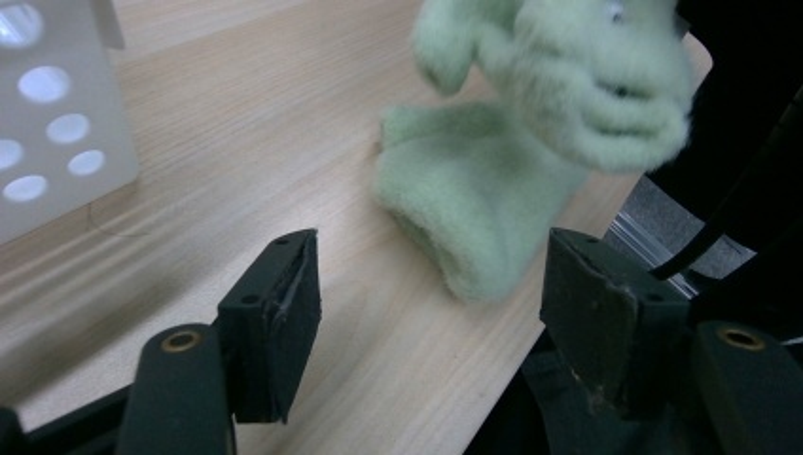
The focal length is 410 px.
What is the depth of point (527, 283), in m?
0.172
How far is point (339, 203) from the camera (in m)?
0.160
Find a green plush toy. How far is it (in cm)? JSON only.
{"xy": [483, 165], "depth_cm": 16.5}
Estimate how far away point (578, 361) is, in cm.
8.5
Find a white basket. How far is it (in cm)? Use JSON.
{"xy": [69, 156], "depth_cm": 10.7}
